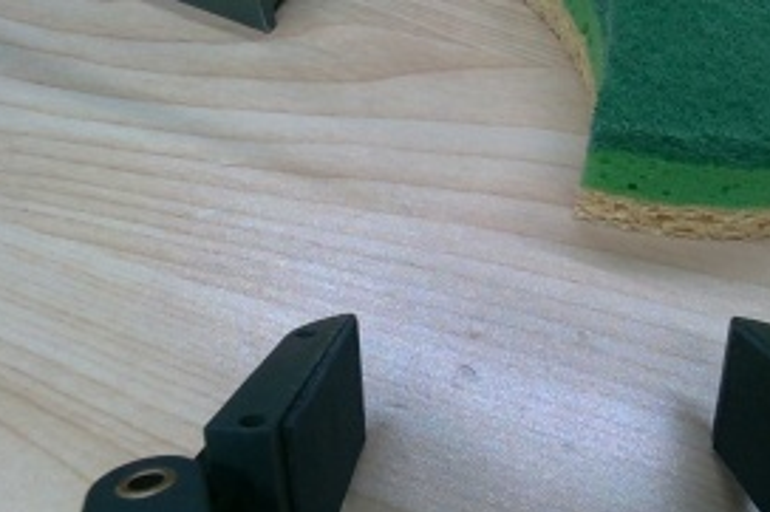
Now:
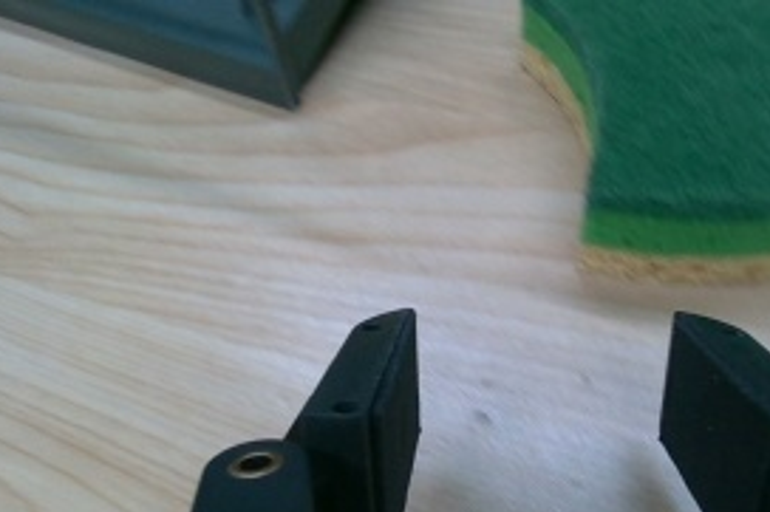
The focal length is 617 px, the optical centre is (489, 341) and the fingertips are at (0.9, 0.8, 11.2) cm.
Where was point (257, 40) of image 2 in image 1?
out of view
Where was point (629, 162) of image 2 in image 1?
[642, 95]
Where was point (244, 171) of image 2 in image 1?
[209, 94]
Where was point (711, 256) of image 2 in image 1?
[723, 207]
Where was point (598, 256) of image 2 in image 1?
[600, 202]
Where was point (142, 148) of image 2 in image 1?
[93, 63]
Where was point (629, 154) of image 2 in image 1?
[643, 86]
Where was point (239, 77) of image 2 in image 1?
out of view
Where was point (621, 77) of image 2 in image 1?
[634, 4]
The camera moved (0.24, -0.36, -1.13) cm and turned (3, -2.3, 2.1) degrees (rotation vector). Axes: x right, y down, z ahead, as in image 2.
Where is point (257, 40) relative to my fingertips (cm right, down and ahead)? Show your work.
In image 1: out of view, so can't triangulate
Depth ≈ 17.0 cm
Right of the camera ≈ -6.5 cm
Down from the camera ≈ -8.4 cm
From the fingertips = (right, down, depth) − fingertips = (-6.5, -8.4, 17.0) − (0.9, 0.8, 11.2) = (-7.4, -9.2, 5.8) cm
Is that point where the fingertips would close? no
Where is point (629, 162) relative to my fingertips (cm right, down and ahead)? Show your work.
In image 1: (642, 95)
Lens distortion: small
Corrected for the turn = (642, 95) rotated by (-3, 2.3, -2.1) degrees = (657, 124)
Parallax in y = 124 − 162 = -38 px
Pixels from centre = 124 − 341 = -217 px
Depth = (focal length × move down − pixels from centre × move ahead) ÷ parallax = (617 × (-0.36) − (-217) × (-1.13)) ÷ (-38) = (-222.12 − 245.21) ÷ (-38) = -467.33 ÷ (-38) = 12.3 cm
Right of the camera = (x − centre x) × depth ÷ focal length = (629 − 489) × 12.3 ÷ 617 = 2.8 cm
Down from the camera = (y − centre y) × depth ÷ focal length = (162 − 341) × 12.3 ÷ 617 = -3.6 cm
From the fingertips = (right, down, depth) − fingertips = (2.8, -3.6, 12.3) − (0.9, 0.8, 11.2) = (1.9, -4.4, 1.1) cm
Is that point where the fingertips would close? no
